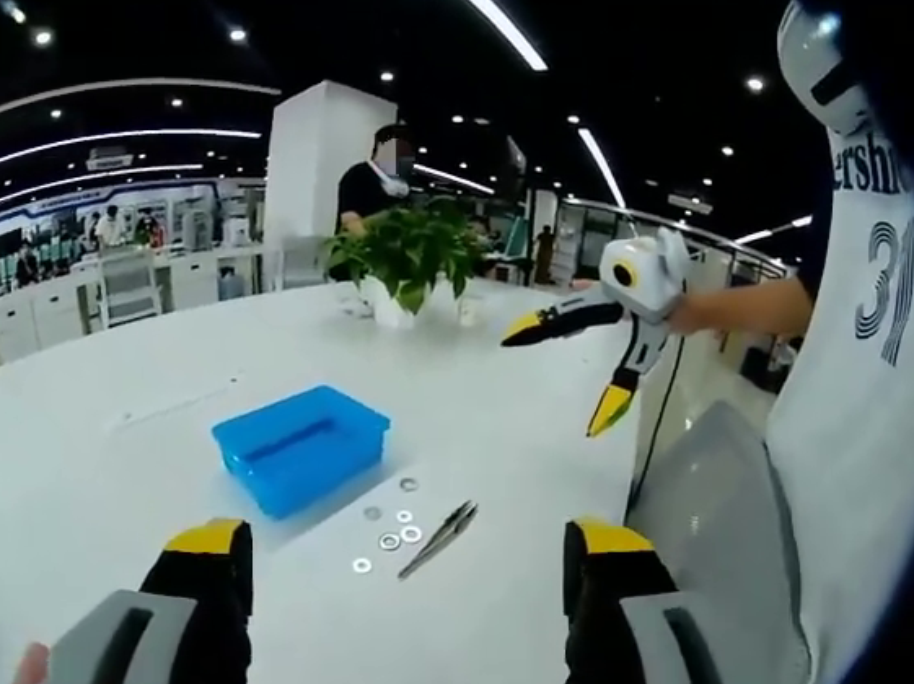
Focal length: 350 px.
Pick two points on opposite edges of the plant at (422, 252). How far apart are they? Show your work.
Actual size ~ 32.0 cm
Endpoints: (354, 281), (474, 232)
Size in the image = sqrt((474 - 354)**2 + (281 - 232)**2) = 130 px
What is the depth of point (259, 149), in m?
4.148
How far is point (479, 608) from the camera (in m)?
0.227
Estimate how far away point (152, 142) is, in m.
3.317
